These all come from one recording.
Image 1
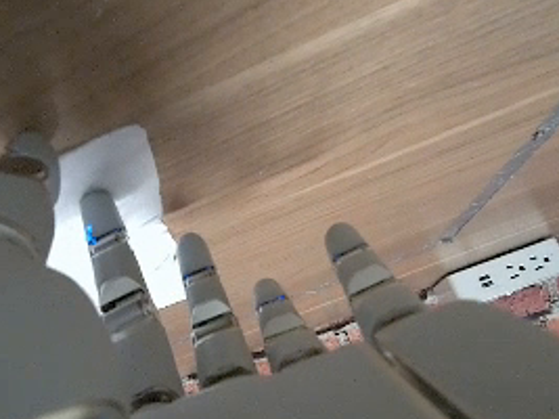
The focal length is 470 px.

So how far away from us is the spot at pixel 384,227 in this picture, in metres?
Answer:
0.375 m
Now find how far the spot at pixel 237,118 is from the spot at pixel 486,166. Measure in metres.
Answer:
0.217 m
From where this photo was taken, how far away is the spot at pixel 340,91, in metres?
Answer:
0.190 m
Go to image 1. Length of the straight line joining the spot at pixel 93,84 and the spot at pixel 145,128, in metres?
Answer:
0.028 m
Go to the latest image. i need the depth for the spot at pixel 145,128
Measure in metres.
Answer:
0.155 m
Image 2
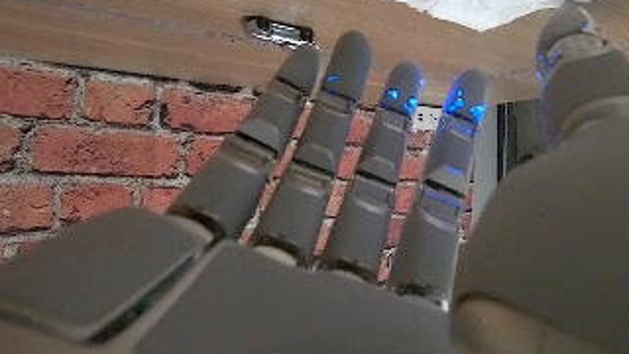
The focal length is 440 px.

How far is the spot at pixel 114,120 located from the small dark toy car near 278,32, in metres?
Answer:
0.364 m
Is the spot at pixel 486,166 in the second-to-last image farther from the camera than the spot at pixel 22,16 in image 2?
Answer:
nope
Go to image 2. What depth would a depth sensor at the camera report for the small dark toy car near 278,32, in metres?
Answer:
0.422 m
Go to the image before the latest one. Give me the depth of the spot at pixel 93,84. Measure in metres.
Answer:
0.129 m
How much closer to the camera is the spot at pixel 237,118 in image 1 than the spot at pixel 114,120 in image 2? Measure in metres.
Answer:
0.509 m
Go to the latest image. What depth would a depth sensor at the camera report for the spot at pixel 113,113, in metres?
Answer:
0.683 m
